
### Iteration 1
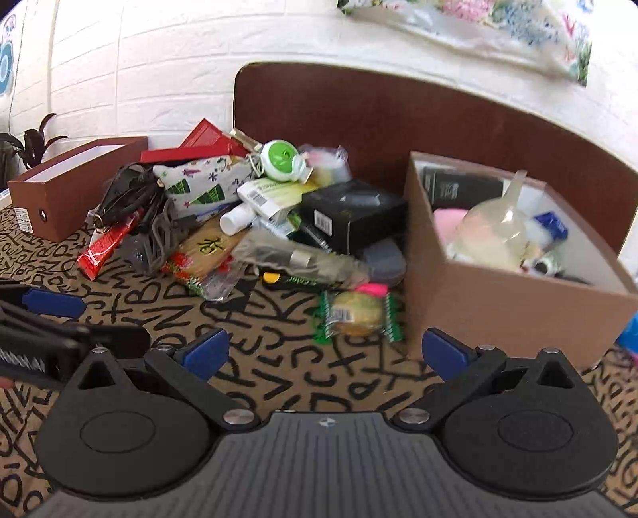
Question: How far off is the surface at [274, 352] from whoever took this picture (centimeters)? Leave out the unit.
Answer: 25.5

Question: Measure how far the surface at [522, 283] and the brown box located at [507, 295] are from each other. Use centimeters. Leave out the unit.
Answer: 1.7


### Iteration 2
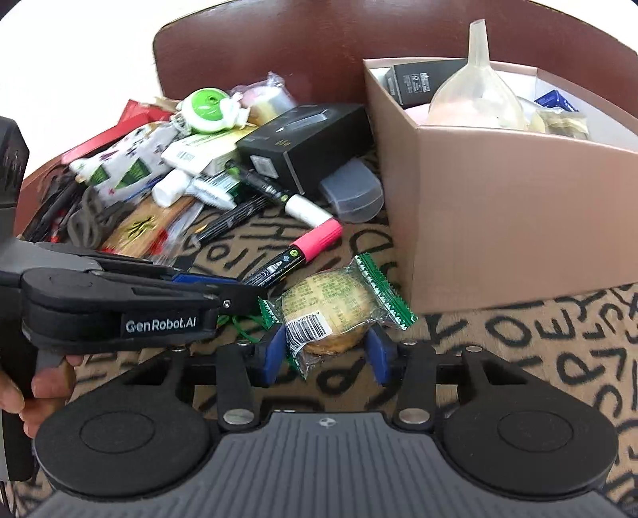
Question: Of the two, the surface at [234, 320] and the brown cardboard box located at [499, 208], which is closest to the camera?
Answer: brown cardboard box located at [499, 208]

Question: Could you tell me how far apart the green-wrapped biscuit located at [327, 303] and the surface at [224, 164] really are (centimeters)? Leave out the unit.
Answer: 22.3

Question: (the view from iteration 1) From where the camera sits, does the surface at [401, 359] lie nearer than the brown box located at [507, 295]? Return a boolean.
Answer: false


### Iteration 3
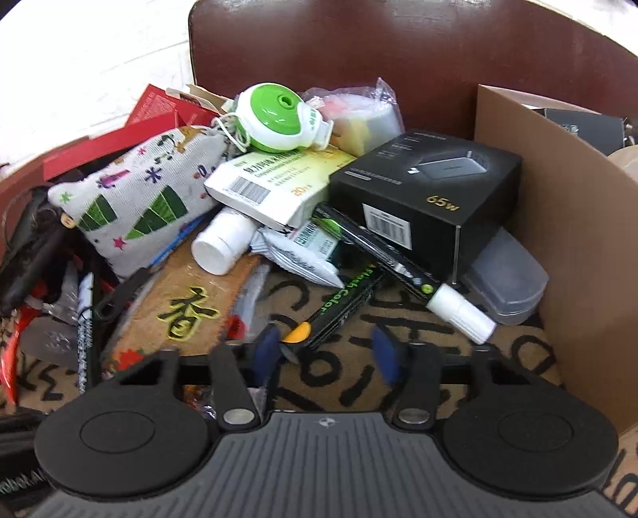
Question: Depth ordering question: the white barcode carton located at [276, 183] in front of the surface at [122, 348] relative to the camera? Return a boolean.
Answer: false

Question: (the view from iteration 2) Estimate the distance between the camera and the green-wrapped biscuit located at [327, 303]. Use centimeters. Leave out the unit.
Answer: 14.0


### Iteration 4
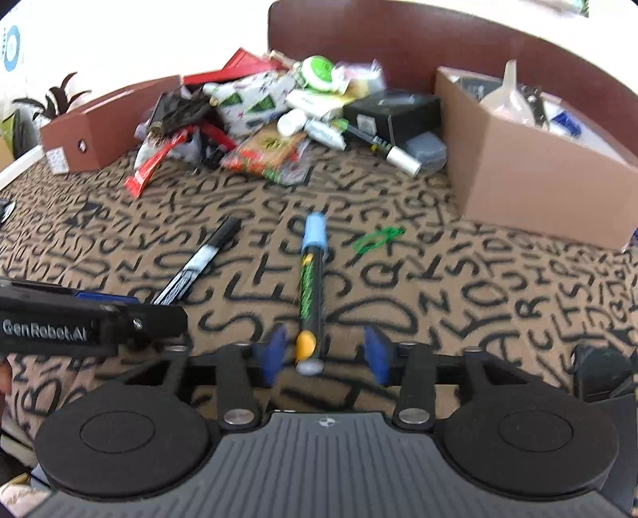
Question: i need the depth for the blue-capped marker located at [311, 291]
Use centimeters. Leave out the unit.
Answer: 18.7

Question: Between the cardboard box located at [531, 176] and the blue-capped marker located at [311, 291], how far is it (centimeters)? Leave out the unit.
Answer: 23.3

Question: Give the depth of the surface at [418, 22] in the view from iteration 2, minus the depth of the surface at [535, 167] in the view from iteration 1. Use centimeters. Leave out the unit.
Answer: -12.6

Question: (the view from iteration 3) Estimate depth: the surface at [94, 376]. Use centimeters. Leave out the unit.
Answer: 10.7

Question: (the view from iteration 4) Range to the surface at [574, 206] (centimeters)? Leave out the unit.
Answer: 23.4

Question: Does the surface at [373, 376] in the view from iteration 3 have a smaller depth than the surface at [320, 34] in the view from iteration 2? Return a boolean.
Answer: true

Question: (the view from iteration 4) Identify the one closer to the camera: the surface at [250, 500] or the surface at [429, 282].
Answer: surface at [250, 500]

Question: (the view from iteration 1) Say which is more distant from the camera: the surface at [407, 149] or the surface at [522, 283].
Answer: surface at [407, 149]

